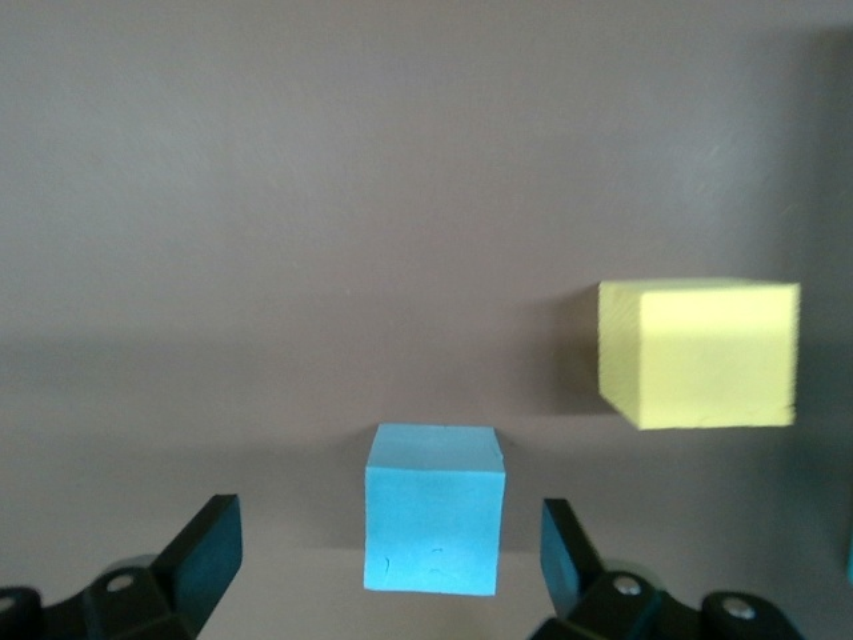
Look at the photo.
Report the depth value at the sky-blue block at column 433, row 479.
221 millimeters
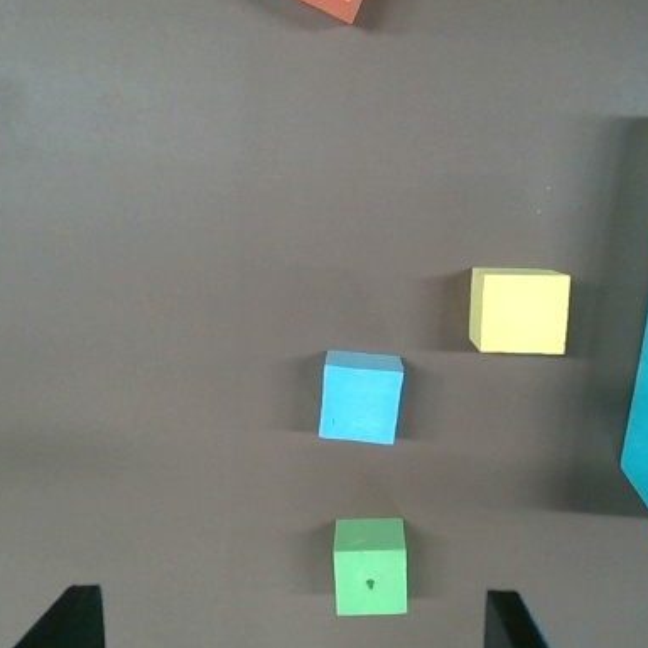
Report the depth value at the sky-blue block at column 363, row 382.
508 millimeters
